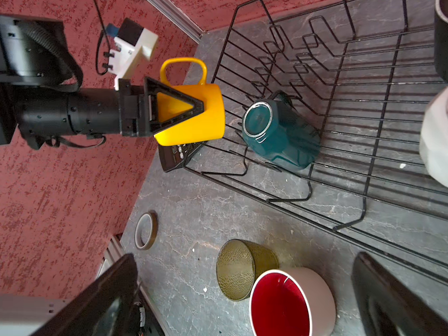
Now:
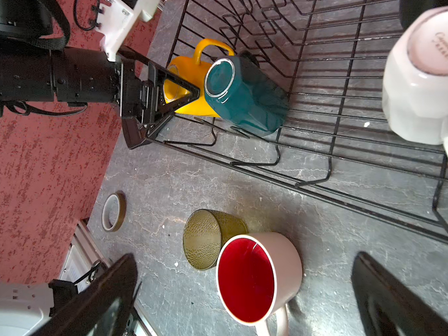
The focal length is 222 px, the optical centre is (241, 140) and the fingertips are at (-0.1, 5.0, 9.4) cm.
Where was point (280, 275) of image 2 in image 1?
[315, 316]
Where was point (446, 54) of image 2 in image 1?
out of view
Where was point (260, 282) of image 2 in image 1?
[293, 321]
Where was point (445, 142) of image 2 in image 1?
out of view
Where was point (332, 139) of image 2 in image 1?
[367, 179]
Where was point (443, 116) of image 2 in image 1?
out of view
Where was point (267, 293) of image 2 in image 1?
[301, 333]
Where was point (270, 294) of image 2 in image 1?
[304, 334]
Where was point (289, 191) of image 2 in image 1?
[323, 230]
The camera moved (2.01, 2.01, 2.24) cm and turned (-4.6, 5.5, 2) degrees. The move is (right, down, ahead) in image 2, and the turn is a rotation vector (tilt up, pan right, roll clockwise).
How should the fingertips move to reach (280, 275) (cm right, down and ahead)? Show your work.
In image 1: (315, 316)
Lens distortion: small
Without the rotation = (315, 316) rotated by (4.6, -5.5, -2) degrees = (294, 282)
Parallax in x = 294 - 280 = 14 px
Pixels from centre = 294 - 241 = 53 px
Depth = (focal length * move right - pixels from centre * move ahead) / parallax = (222 * 2.01 - 53 * 2.24) / 14 = (446.22 - 118.72) / 14 = 327.5 / 14 = 23.4 cm
Right of the camera ≈ 4.1 cm
Down from the camera ≈ 13.4 cm
Offset = (right, down, depth) - fingertips = (4.1, 13.4, 23.4) - (-0.1, 5.0, 9.4) = (4.2, 8.4, 14.0) cm
If I closed now, would that point be between the fingertips? no
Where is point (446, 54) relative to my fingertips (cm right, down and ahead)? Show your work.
In image 1: out of view, so can't triangulate
Estimated depth ≈ 14.8 cm
Right of the camera ≈ 13.8 cm
Down from the camera ≈ -5.4 cm
Offset = (right, down, depth) - fingertips = (13.8, -5.4, 14.8) - (-0.1, 5.0, 9.4) = (13.9, -10.4, 5.4) cm
If I closed now, would that point be between the fingertips? no
